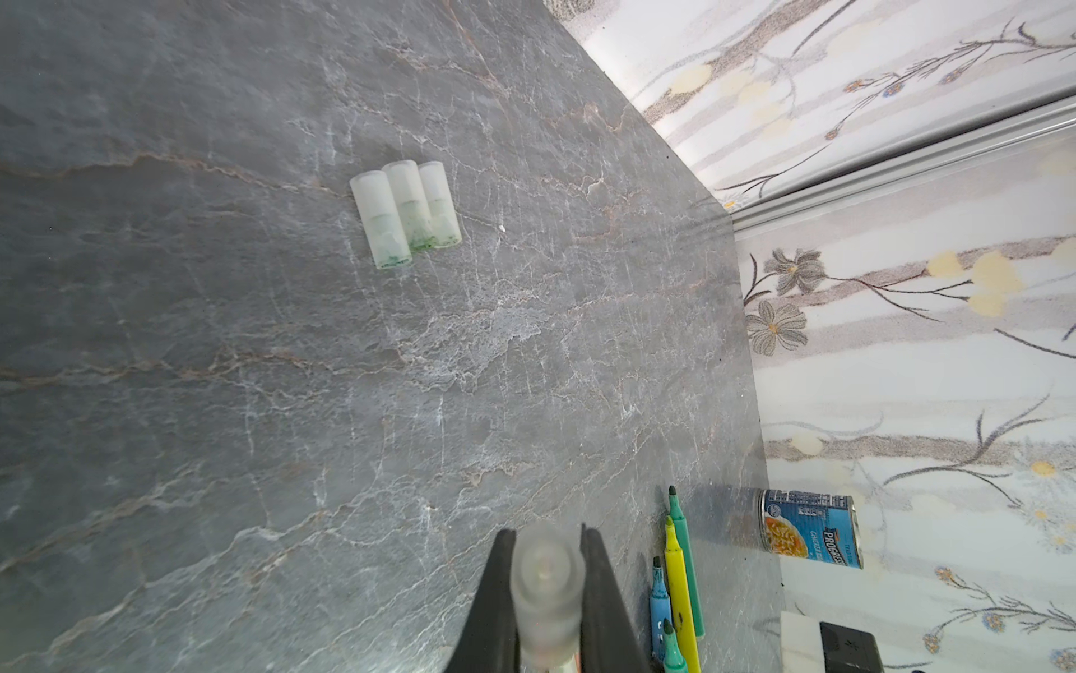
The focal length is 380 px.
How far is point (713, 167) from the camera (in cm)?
61.1
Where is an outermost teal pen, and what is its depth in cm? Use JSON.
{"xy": [674, 501], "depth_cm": 33.3}
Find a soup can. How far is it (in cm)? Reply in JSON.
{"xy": [808, 524], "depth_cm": 51.3}
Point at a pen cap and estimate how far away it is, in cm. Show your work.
Pixel: (547, 578)
Edges: (511, 592), (581, 598)
Apparent size = √((581 − 511)² + (598 − 592)²) = 70 px
True size ≈ 1.3 cm
Depth = focal length × true size / apparent size = 380 × 1.3 / 70 = 7.1 cm
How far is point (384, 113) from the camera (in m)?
0.179
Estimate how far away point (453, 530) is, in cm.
17.4
